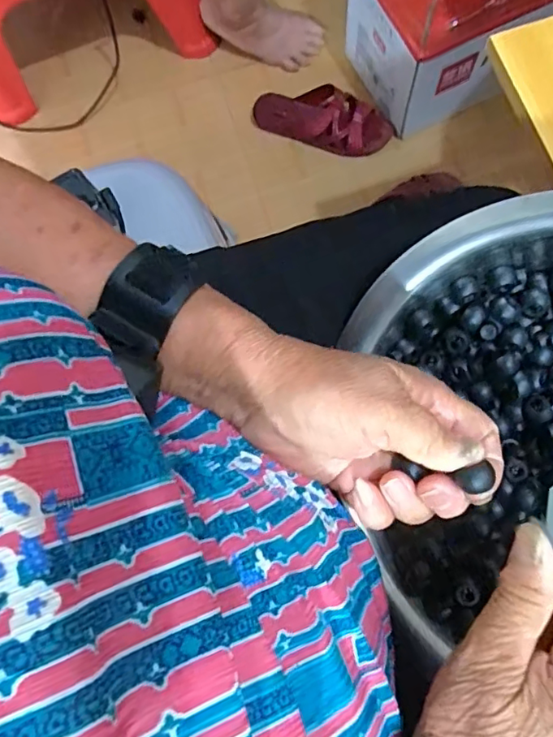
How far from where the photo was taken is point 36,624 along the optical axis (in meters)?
0.14

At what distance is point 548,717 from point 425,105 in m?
0.84

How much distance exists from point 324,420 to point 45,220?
0.516 feet

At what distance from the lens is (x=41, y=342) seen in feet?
0.59

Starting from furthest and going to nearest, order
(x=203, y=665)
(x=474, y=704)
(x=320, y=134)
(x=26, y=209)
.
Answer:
(x=320, y=134) → (x=26, y=209) → (x=474, y=704) → (x=203, y=665)

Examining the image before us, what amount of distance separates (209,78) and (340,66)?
24.2 cm

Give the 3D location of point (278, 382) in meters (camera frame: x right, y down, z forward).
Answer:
(0.001, 0.005, 0.251)

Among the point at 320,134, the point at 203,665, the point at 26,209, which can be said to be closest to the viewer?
the point at 203,665

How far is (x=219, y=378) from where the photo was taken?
262mm

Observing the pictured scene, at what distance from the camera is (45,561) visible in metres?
0.15

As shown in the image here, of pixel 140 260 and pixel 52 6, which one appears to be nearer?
pixel 140 260

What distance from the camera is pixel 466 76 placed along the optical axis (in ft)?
2.63

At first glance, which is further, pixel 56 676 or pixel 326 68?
pixel 326 68

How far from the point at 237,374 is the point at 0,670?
0.14m

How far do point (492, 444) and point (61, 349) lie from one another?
20.5 cm

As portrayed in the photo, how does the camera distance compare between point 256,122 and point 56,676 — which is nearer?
point 56,676

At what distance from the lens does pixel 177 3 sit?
2.774 ft

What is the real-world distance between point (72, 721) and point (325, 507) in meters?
0.16

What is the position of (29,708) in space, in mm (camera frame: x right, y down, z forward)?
(-56, 77, 140)

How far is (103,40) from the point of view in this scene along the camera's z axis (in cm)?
98.3

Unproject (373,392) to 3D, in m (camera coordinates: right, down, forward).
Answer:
(0.043, 0.010, 0.244)

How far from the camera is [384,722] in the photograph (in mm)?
260

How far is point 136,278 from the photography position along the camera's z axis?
0.848ft
